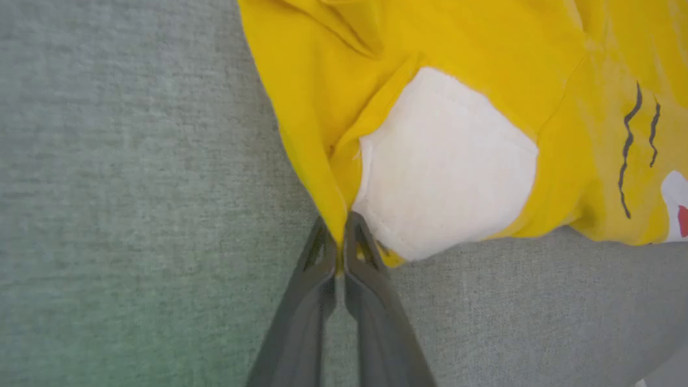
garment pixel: (457, 48)
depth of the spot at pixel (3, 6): 74 millimetres.
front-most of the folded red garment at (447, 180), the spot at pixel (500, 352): Not in view.
